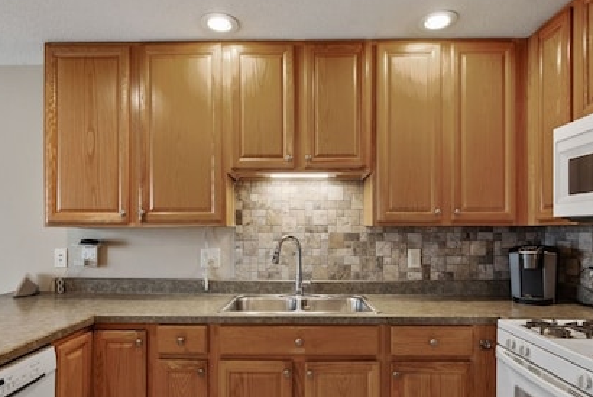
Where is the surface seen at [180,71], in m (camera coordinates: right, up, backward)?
(-0.62, 0.66, -2.26)

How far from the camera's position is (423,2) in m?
1.96

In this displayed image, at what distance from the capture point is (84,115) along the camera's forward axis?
7.37 ft

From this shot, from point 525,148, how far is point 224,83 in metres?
1.60

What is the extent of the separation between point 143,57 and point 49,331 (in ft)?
4.78

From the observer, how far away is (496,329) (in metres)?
1.84

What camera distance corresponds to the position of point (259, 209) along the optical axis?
8.22 feet

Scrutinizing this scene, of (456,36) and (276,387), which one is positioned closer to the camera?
(276,387)

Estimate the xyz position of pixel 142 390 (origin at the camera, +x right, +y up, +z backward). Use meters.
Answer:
(-0.71, -0.88, -1.84)

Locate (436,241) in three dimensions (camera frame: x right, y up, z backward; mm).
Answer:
(816, -258, -2485)

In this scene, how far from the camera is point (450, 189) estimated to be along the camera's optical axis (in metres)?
2.23

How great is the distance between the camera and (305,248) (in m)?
2.48

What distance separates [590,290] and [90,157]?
2656 millimetres

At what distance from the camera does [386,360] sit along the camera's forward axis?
73.5 inches

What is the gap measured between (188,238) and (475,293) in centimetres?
172

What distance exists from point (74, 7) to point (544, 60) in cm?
224

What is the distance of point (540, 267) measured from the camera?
2107mm

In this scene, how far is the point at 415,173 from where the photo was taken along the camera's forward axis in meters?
2.23

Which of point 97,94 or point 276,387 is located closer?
point 276,387

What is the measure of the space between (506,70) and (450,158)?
541 millimetres

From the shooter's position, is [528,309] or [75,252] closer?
[528,309]
